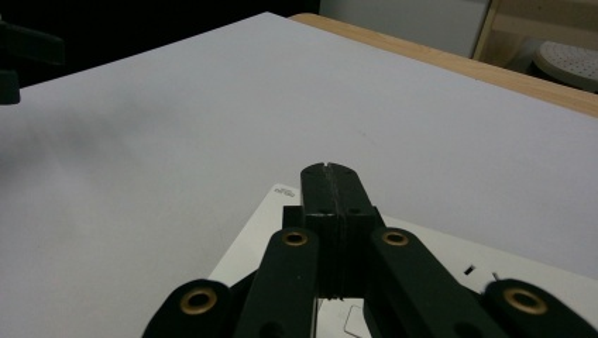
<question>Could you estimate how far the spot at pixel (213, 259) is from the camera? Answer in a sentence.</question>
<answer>The image puts the spot at pixel (213, 259) at a depth of 0.204 m.</answer>
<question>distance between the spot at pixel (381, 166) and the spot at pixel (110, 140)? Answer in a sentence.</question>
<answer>The actual distance between the spot at pixel (381, 166) and the spot at pixel (110, 140) is close to 0.269 m.</answer>
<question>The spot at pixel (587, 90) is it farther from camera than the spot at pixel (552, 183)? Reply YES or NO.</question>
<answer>YES</answer>
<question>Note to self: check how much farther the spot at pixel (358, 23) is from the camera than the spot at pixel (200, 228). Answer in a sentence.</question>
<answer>Seen from the camera, the spot at pixel (358, 23) lies further off than the spot at pixel (200, 228) by about 1.396 m.</answer>
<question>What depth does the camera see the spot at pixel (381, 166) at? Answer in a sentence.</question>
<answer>The estimated depth of the spot at pixel (381, 166) from the camera is 0.261 m.</answer>
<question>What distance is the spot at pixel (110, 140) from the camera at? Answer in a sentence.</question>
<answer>In camera coordinates, the spot at pixel (110, 140) has a depth of 0.311 m.</answer>
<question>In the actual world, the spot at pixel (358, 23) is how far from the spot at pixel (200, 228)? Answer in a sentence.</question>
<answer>From the spot at pixel (358, 23) to the spot at pixel (200, 228) it is 1.664 m.</answer>
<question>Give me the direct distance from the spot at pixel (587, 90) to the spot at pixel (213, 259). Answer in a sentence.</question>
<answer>The 3D distance between the spot at pixel (587, 90) and the spot at pixel (213, 259) comes to 1.861 m.</answer>
